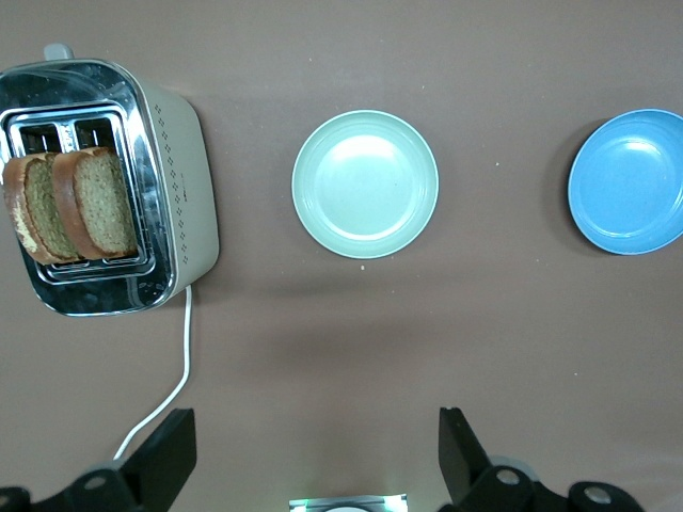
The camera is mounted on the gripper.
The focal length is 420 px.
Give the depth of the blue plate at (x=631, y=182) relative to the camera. 57.9 cm
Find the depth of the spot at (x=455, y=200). 58.8 cm
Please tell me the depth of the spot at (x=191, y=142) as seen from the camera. 50.3 cm
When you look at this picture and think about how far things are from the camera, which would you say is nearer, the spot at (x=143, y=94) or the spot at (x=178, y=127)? the spot at (x=143, y=94)
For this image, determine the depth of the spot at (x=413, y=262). 60.5 cm
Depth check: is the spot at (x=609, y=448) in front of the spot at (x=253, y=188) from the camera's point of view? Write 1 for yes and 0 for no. 0
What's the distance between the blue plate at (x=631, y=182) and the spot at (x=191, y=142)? 59.8 cm
